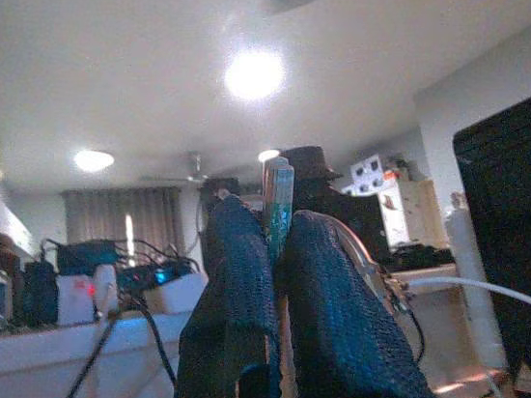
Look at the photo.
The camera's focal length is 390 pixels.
Query: Work out how long the thin stick-like utensil at column 278, row 197 is. (Unit: meters)
Result: 0.023m
